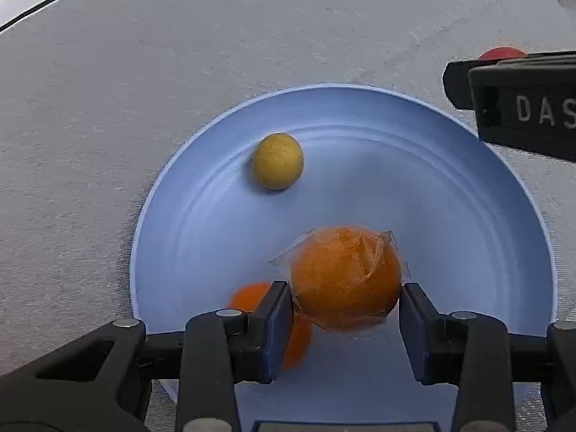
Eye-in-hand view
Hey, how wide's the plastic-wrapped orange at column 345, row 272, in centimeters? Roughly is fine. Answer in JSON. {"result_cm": 3}
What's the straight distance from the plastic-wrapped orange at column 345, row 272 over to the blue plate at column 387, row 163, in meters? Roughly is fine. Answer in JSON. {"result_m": 0.13}
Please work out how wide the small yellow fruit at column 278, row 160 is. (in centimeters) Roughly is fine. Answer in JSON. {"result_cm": 3}
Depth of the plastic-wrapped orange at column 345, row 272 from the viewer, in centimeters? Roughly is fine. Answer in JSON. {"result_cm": 14}
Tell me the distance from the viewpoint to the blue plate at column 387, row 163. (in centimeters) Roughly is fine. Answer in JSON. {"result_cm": 26}
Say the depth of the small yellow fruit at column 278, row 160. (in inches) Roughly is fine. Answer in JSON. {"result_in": 9}
